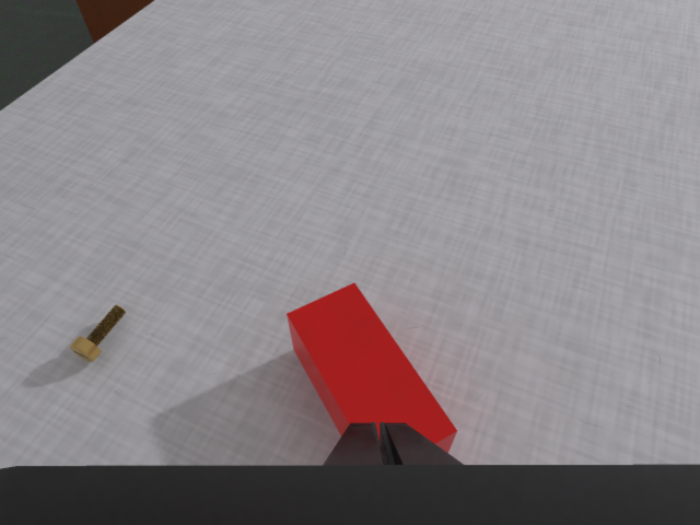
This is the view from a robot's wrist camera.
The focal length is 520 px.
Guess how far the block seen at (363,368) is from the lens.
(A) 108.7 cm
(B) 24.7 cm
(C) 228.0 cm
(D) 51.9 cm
(B) 24.7 cm
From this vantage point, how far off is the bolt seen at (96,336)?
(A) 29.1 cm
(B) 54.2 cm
(A) 29.1 cm
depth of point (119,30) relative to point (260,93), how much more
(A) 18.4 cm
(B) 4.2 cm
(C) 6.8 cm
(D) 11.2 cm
(C) 6.8 cm
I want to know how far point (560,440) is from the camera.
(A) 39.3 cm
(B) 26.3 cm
(B) 26.3 cm
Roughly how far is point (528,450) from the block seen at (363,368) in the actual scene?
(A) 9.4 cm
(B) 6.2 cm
(A) 9.4 cm
